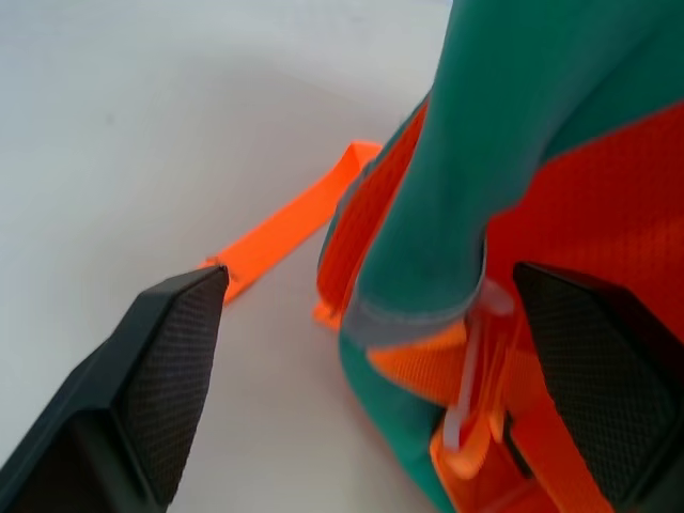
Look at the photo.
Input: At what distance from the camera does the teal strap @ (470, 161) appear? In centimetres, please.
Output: roughly 7 cm
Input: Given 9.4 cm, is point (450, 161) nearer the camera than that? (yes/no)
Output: yes
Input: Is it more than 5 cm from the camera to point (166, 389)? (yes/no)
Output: yes
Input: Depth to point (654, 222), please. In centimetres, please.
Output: roughly 9 cm
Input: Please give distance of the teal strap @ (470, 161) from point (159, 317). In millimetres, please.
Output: roughly 58 mm
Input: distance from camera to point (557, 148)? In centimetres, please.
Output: roughly 9 cm
